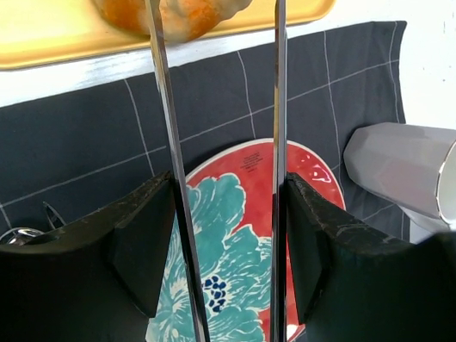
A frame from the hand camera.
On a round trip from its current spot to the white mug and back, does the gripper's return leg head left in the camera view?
Yes.
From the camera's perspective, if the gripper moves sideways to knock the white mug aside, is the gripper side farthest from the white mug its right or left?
Left.
